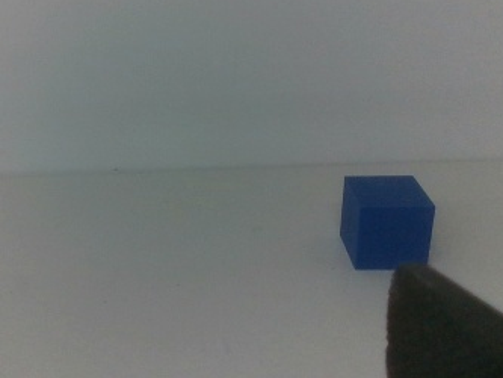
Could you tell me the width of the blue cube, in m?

The blue cube measures 0.060 m across.

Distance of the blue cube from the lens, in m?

The depth of the blue cube is 0.462 m.

